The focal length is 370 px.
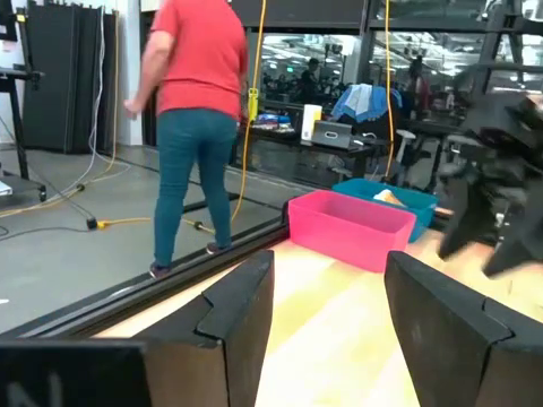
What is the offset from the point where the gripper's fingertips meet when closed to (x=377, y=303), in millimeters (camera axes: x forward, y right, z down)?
(345, 116, 107)

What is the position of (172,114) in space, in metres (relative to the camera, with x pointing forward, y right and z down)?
(1.619, -0.424, -0.383)

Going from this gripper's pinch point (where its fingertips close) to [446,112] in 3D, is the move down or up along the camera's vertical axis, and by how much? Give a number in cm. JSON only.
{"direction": "up", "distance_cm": 82.3}

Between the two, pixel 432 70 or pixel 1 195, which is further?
pixel 432 70

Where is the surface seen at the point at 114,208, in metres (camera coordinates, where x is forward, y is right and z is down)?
(2.744, -1.132, 0.038)

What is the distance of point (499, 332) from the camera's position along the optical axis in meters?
0.057

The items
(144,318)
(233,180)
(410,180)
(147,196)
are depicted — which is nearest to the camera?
(144,318)

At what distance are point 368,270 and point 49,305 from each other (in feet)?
5.212

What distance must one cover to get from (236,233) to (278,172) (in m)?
1.352

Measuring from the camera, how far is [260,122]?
263.5 centimetres

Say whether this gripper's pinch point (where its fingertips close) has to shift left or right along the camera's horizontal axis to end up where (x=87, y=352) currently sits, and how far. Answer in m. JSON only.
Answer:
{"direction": "left", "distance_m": 0.036}

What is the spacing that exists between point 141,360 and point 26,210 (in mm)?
3021

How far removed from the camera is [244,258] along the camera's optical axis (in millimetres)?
543

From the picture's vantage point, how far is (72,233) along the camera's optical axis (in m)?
2.307

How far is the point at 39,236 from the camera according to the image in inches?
87.98

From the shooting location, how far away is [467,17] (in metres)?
2.833

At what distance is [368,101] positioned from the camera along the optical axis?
2.967 metres

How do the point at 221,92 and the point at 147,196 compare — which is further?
the point at 147,196

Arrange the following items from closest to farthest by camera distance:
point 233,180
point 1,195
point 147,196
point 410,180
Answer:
1. point 1,195
2. point 147,196
3. point 410,180
4. point 233,180

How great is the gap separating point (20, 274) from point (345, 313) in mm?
1927

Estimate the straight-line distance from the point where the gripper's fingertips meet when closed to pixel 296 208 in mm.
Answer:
482

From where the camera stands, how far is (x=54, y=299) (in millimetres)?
1678

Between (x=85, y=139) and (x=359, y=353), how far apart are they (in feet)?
13.166

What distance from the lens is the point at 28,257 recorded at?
1.998 metres

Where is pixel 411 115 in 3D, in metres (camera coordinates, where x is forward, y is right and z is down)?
(3.259, 1.278, -0.801)

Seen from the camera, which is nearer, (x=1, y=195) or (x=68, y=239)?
(x=68, y=239)

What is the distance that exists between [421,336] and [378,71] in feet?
11.526
